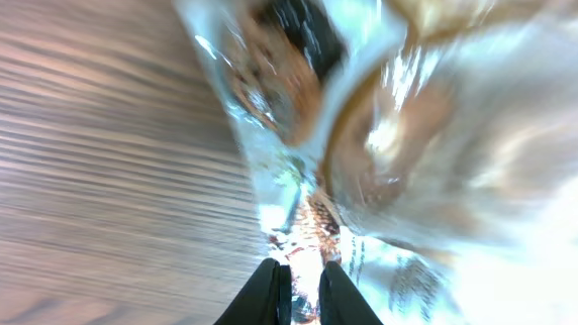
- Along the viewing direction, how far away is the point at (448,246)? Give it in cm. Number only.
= 12.0
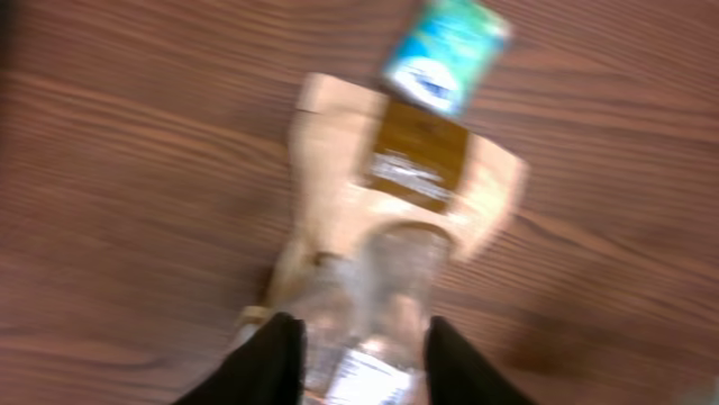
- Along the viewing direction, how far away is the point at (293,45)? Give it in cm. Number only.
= 24.7
